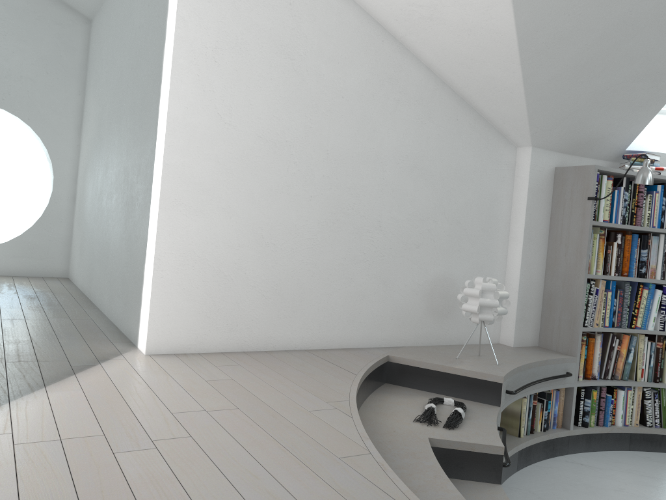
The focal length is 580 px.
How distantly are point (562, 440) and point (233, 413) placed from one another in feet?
9.17

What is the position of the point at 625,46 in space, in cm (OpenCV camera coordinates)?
(174, -111, 344)

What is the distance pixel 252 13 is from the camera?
320 centimetres

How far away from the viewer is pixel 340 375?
2946 millimetres

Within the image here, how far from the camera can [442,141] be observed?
3.95 metres

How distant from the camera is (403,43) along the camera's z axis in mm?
3727

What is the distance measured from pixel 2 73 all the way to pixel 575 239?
5.30 meters

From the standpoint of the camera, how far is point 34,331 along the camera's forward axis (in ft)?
10.8

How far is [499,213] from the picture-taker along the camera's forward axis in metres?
4.27

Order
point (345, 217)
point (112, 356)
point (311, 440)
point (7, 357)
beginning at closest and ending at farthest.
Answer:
point (311, 440) → point (7, 357) → point (112, 356) → point (345, 217)

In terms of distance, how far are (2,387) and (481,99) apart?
3.22m

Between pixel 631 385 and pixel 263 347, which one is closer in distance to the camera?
pixel 263 347

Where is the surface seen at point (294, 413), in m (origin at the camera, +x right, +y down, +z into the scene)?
(-0.15, 0.71, 2.28)

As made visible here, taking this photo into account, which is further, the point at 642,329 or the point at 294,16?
the point at 642,329

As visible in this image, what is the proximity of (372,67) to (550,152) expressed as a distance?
1.61 meters

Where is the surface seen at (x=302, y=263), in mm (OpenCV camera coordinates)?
(-181, 187, 3445)

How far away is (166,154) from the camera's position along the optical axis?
2999 mm

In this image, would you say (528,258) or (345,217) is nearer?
(345,217)

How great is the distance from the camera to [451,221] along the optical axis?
13.2 feet

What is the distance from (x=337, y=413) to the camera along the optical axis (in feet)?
7.63

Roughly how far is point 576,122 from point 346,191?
70.0 inches

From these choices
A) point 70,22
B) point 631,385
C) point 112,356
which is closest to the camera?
point 112,356

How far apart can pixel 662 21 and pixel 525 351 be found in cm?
226
